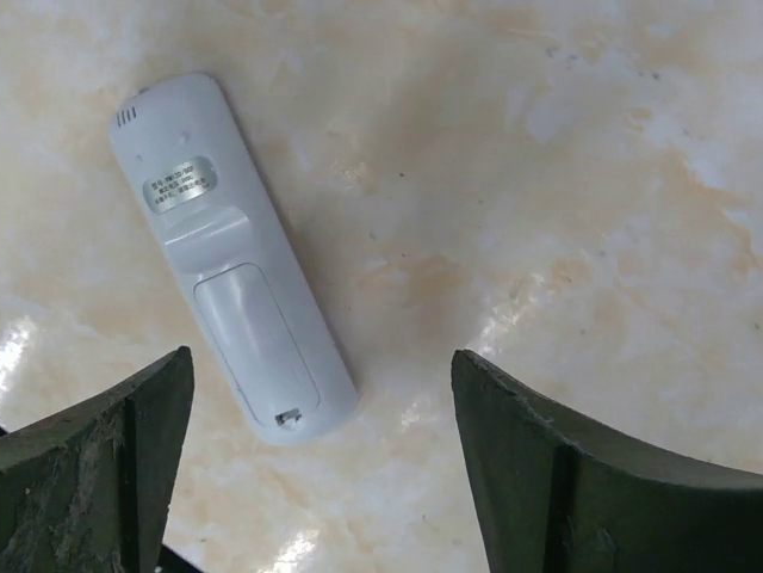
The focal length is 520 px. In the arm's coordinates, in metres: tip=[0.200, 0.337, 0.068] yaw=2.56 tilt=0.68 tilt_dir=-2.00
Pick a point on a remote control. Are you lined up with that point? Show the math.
Remote control: at (229, 273)
Going straight down, the gripper lands at: (341, 314)
Error right in the picture ≈ -0.037 m
Error up in the picture ≈ 0.019 m
Picture right, in the arm's axes = (cos(yaw), sin(yaw)) = (cos(2.56), sin(2.56)) = (-0.836, 0.549)
Picture up, in the arm's axes = (-sin(yaw), cos(yaw)) = (-0.549, -0.836)
Move = error right × picture right + error up × picture up = -0.037 × (-0.836, 0.549) + 0.019 × (-0.549, -0.836) = (0.021, -0.036) m
New position = tip + move = (0.200, 0.337) + (0.021, -0.036) = (0.221, 0.301) m
Length of the move = √(0.021² + (-0.036)²) = 0.042 m
Lined up (within 0.02 m)? 0.042 ≥ 0.02, so no
